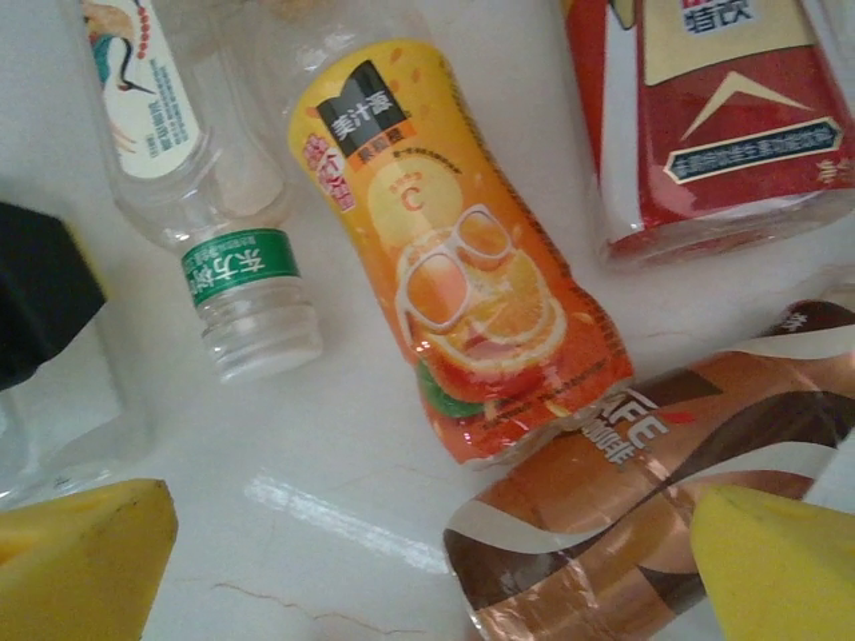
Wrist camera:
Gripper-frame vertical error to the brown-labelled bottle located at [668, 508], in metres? It's 0.031 metres down.
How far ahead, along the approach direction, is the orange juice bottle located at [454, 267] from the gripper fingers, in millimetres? Around 69 millimetres forward.
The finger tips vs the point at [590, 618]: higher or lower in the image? The finger tips are higher in the image.
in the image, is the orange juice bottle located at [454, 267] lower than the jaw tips No.
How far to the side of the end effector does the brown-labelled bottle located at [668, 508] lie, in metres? About 0.061 metres right, I think.
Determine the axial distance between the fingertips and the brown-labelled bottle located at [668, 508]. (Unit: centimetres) 2.9 centimetres in the pointing direction.
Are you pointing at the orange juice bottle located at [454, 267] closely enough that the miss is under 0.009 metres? no
